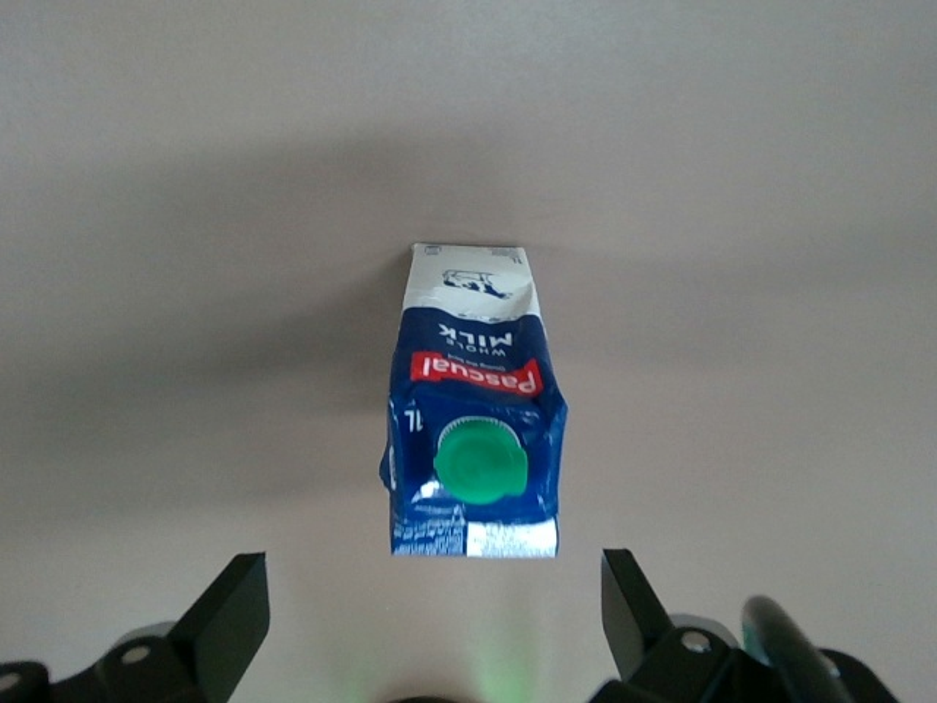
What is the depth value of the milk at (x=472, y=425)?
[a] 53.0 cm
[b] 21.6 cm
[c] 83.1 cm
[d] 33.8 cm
b

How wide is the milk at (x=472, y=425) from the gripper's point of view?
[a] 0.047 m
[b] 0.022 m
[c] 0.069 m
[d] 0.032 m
c

